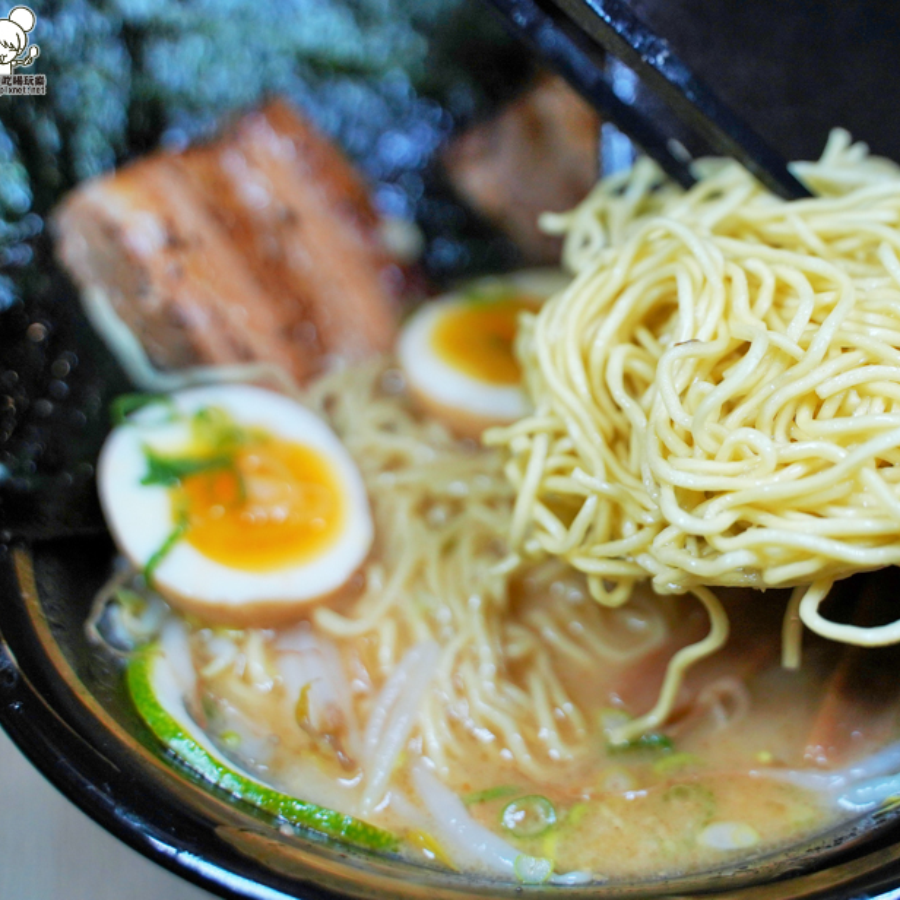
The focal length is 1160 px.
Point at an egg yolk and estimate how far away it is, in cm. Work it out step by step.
Location: (263, 507)
Opposite edges: (184, 519), (341, 496)
Size in pixels = √((341 - 184)² + (519 - 496)²) = 159 px
Physical size ≈ 2.9 cm
Distance = focal length · physical size / size in pixels = 1160 · 2.9 / 159 = 21.2 cm
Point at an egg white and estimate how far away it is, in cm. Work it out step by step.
Location: (183, 560)
Opposite edges: (101, 455), (358, 566)
Size in pixels = √((358 - 101)² + (566 - 455)²) = 280 px
Physical size ≈ 5.0 cm
Distance = focal length · physical size / size in pixels = 1160 · 5.0 / 280 = 20.7 cm
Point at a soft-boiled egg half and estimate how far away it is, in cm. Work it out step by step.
Location: (235, 504)
Opposite edges: (104, 446), (364, 557)
Size in pixels = √((364 - 104)² + (557 - 446)²) = 283 px
Physical size ≈ 5.1 cm
Distance = focal length · physical size / size in pixels = 1160 · 5.1 / 283 = 20.9 cm
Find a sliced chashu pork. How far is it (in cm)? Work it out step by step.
Location: (240, 250)
Opposite edges: (56, 221), (418, 282)
Size in pixels = √((418 - 56)² + (282 - 221)²) = 367 px
Physical size ≈ 7.9 cm
Distance = focal length · physical size / size in pixels = 1160 · 7.9 / 367 = 25.0 cm
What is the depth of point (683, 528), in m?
0.17
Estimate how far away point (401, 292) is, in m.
0.27
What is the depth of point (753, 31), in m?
0.26
